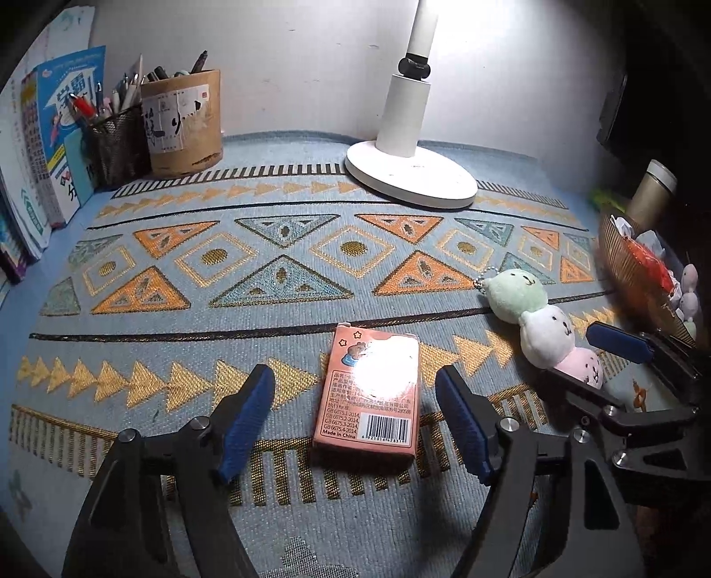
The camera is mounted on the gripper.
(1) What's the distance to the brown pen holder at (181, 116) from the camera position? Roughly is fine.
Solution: The camera sees the brown pen holder at (181, 116) at a depth of 193 millimeters.
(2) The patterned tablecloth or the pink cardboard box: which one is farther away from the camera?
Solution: Between the patterned tablecloth and the pink cardboard box, the one lying at greater depth is the patterned tablecloth.
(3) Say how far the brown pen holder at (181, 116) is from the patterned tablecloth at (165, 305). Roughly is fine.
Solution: The patterned tablecloth at (165, 305) lies at a distance from the brown pen holder at (181, 116) of about 206 millimeters.
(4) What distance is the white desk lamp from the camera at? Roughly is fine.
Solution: Seen from the camera, the white desk lamp lies at a depth of 271 millimeters.
